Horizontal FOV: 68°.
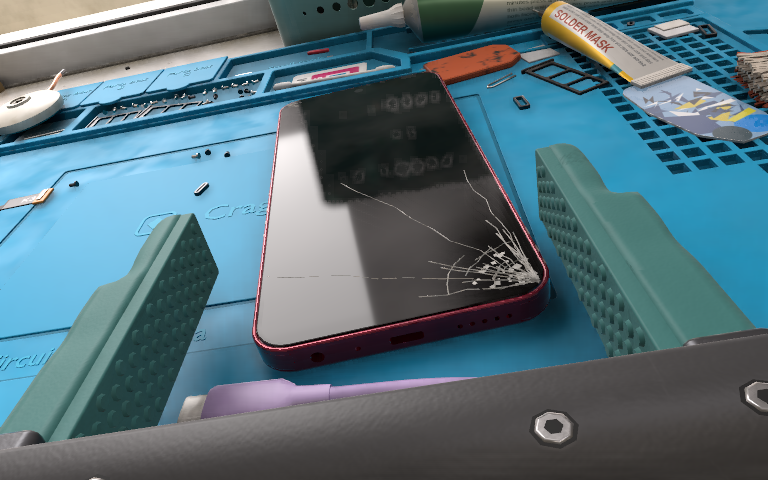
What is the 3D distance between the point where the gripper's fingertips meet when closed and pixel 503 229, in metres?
0.037

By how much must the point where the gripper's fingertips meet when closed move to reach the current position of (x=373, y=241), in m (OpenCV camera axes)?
(0.001, 0.008, 0.011)

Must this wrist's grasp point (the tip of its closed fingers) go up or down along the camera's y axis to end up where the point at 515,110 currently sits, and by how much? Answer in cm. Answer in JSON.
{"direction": "up", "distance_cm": 4.6}

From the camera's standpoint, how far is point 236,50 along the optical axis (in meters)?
0.407

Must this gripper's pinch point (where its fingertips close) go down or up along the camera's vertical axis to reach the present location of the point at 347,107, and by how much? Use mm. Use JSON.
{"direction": "up", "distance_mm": 51}

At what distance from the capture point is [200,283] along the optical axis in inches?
5.79

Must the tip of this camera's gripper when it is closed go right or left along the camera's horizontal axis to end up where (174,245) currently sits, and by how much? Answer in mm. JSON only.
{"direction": "left", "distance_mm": 46}

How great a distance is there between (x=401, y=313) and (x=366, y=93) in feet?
0.485

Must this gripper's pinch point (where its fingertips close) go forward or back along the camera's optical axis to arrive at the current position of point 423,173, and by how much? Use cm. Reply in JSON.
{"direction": "forward", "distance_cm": 3.7}

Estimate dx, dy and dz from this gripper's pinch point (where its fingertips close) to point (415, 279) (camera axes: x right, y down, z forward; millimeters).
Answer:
(12, 17, -6)

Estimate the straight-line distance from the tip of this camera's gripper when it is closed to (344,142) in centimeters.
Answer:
7.6

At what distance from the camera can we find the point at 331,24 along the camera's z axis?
36.6 centimetres

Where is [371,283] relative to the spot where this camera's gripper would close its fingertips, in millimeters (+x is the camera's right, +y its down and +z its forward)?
(1, 18, -4)

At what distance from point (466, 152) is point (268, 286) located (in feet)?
0.273

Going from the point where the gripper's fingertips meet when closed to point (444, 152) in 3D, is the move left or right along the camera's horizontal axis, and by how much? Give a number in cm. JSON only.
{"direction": "right", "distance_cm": 2.5}

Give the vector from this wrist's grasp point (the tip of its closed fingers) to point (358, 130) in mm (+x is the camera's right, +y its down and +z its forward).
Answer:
(-6, -36, 75)

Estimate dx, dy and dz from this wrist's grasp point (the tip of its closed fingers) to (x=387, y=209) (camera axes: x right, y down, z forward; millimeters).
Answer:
(5, -2, 24)

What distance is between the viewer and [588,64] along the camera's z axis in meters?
0.259

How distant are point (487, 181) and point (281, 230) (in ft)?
0.216

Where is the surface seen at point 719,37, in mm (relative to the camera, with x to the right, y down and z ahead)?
(149, -90, 254)
